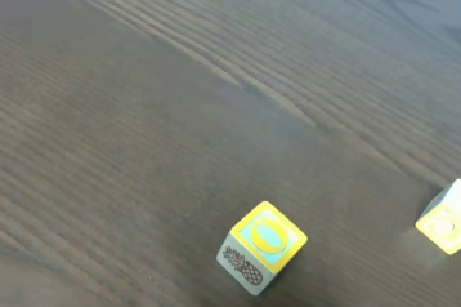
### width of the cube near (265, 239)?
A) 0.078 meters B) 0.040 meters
B)

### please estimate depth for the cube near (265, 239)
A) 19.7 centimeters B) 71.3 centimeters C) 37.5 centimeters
A)

